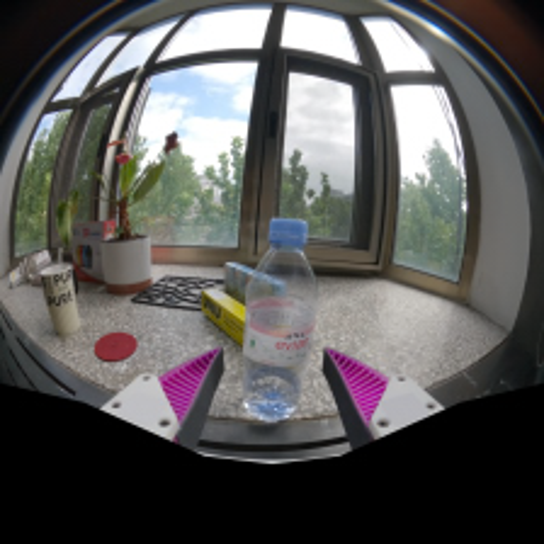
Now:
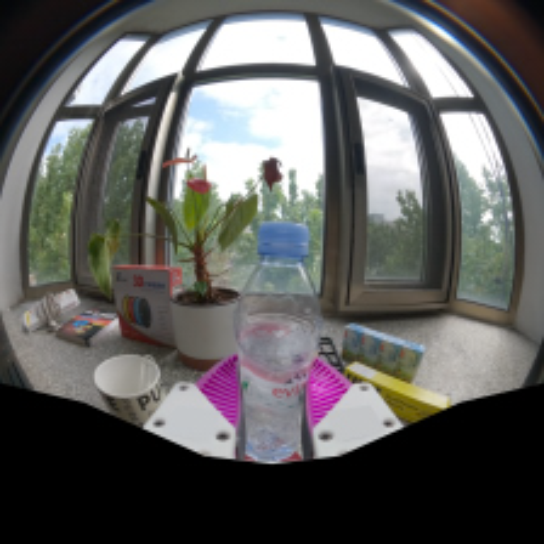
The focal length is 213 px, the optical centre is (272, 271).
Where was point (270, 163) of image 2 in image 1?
[171, 137]
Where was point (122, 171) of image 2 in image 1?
[89, 151]
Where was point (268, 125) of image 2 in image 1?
[203, 103]
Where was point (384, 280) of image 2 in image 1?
hidden
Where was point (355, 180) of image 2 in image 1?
[267, 144]
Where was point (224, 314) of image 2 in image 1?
[129, 248]
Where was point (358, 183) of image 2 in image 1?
[269, 146]
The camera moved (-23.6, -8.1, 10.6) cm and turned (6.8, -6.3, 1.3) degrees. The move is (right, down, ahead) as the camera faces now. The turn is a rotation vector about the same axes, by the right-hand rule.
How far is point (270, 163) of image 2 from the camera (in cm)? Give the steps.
Same point in image 1: (171, 137)
Lens distortion: too large to triangulate
Estimated depth ≈ 42.6 cm
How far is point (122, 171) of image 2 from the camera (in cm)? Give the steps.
Same point in image 1: (89, 151)
Lens distortion: too large to triangulate
Estimated depth ≈ 74.2 cm
